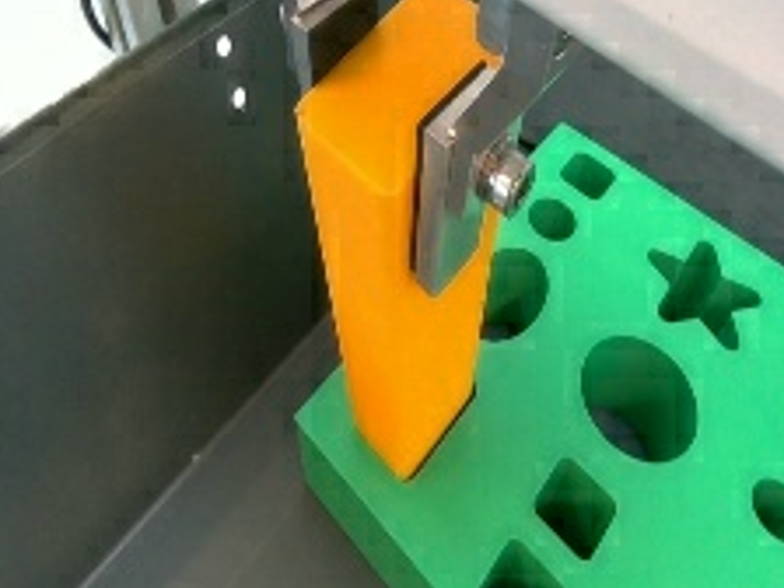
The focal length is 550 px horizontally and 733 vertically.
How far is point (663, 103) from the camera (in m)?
0.366
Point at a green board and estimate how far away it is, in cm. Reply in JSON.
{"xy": [614, 533], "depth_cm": 22.9}
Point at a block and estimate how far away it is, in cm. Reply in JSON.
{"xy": [411, 355], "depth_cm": 16.9}
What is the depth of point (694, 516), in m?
0.232
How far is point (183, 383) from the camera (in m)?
0.282
